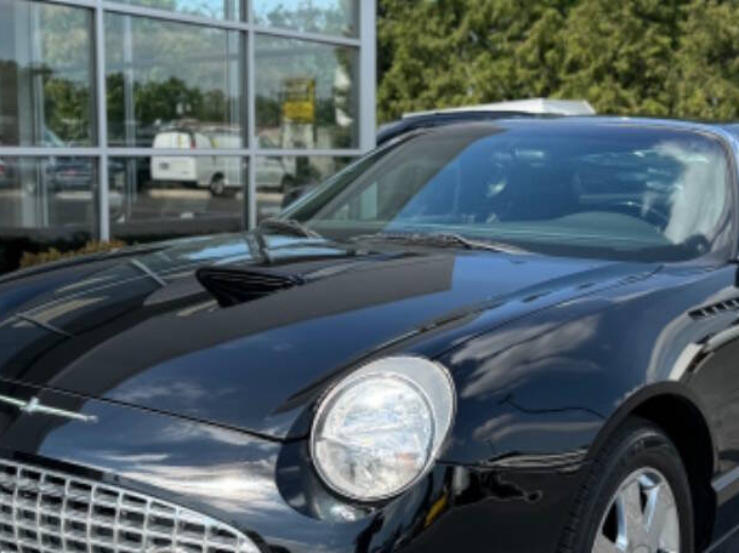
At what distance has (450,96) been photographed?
23.6 meters

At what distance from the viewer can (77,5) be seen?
855 cm

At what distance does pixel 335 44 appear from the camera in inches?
455

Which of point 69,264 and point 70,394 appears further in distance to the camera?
point 69,264

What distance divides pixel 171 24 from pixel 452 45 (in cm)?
1497

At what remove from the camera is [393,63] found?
24617mm

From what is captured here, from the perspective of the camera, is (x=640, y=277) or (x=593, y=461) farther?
(x=640, y=277)

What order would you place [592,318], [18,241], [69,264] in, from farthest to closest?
[18,241] → [69,264] → [592,318]

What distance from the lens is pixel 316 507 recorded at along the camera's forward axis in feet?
6.82

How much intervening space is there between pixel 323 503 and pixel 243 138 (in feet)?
28.3

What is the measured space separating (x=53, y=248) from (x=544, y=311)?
6.54m

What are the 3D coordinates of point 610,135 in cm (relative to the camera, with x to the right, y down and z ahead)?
(84, -49, 381)

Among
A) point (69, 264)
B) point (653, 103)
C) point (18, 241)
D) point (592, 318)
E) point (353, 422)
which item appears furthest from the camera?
point (653, 103)

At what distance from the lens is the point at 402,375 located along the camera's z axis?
2.21 m

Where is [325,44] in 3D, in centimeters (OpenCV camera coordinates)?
(-46, -245, 1144)

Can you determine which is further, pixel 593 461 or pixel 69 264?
pixel 69 264

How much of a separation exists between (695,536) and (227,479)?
4.86 ft

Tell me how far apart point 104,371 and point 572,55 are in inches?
822

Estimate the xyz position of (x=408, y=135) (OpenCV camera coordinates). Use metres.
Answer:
(0.15, -0.56, 4.34)

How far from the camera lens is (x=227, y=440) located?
2167 mm

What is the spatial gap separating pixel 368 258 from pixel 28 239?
5.89m

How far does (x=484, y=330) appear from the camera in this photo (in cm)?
238

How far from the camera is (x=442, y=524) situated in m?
2.10
